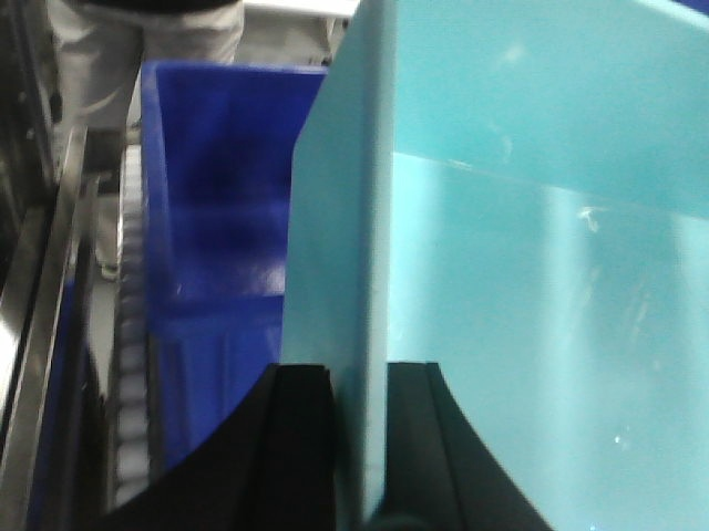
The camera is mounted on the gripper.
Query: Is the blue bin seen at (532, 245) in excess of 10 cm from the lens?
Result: Yes
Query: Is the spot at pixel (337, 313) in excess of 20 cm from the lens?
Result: No
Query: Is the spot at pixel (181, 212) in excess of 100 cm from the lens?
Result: No
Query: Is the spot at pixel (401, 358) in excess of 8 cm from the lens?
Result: Yes
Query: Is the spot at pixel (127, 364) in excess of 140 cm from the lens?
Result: No
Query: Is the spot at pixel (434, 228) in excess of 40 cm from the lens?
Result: No
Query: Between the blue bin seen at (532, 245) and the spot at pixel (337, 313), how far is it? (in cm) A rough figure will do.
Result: 14
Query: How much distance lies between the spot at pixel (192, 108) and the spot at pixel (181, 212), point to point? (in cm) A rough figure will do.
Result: 13
